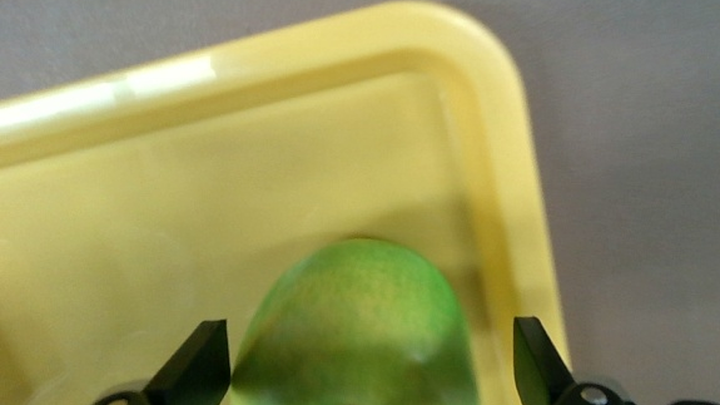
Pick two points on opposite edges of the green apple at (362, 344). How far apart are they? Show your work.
Real size: about 6.9 cm
Endpoints: (242, 344), (470, 344)
Apparent size = 470 - 242 = 228 px
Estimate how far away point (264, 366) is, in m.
0.134
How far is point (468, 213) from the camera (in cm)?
18.1
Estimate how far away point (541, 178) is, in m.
0.184
